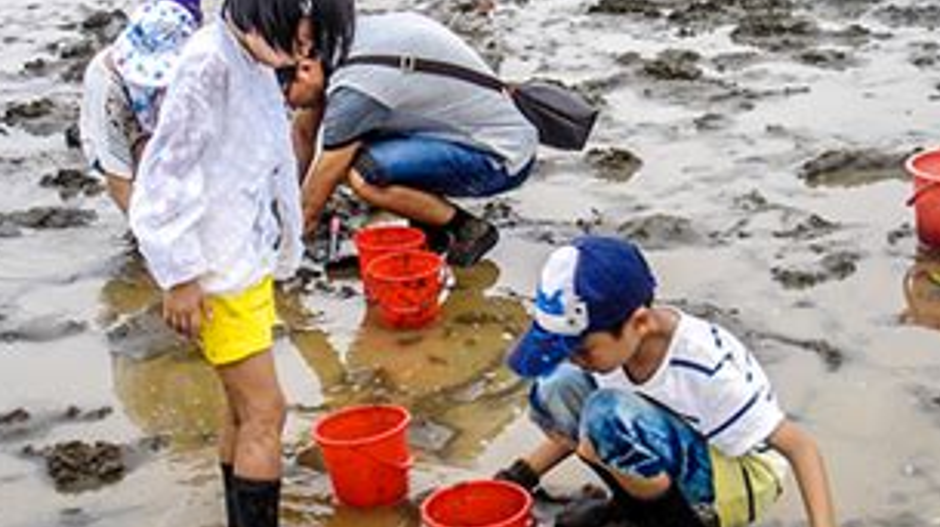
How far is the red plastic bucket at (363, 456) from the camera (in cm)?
416.4
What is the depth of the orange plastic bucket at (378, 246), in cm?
572.3
